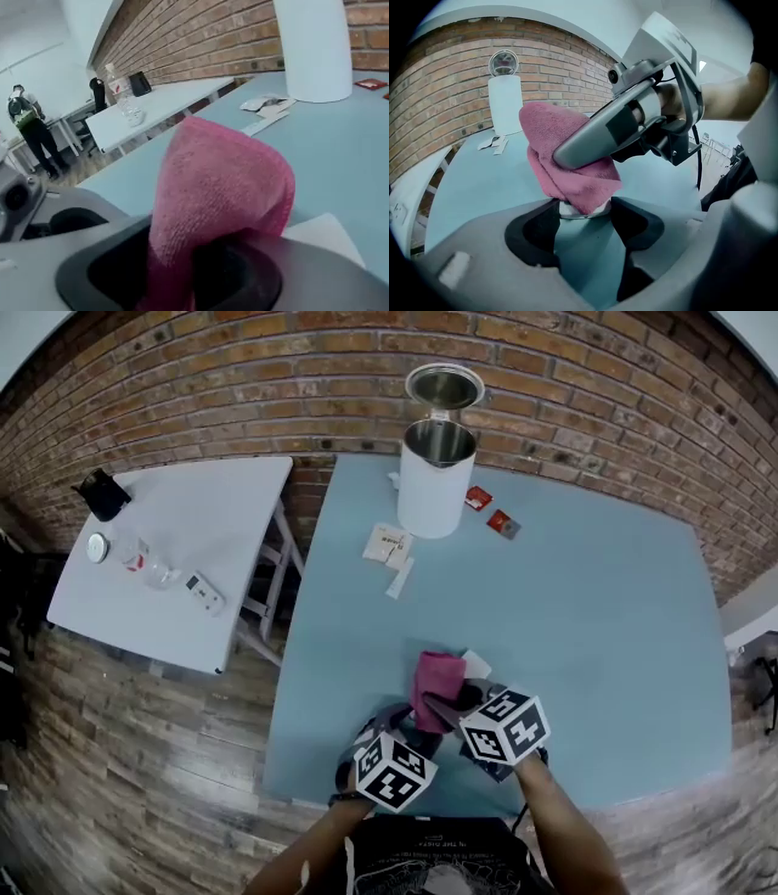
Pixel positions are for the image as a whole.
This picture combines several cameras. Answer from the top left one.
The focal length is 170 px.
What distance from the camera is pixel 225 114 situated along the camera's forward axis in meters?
0.360

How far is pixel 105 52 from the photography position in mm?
1787

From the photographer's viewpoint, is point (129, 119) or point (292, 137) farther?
point (129, 119)

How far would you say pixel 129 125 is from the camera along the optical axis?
1.661 ft

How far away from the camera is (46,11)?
1.853 m

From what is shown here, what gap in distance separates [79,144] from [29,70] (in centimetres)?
185.8

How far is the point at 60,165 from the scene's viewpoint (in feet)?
7.202

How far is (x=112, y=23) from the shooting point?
3.870 ft

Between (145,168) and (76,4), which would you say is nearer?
(145,168)

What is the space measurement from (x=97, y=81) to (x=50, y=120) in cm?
122.5

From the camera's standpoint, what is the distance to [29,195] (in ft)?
0.277

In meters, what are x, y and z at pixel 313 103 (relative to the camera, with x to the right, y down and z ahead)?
(0.226, -0.089, 0.278)

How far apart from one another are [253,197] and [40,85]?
3.976m

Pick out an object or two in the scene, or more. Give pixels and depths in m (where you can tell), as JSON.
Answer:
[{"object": "cloth", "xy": [220, 175], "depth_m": 0.085}, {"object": "remote", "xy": [320, 239]}]

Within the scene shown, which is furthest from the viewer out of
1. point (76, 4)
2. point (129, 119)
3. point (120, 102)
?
point (76, 4)

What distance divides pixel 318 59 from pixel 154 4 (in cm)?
95.6

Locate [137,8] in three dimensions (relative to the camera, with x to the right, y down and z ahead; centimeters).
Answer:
(-35.9, -97.6, 82.9)

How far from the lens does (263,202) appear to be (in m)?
0.081
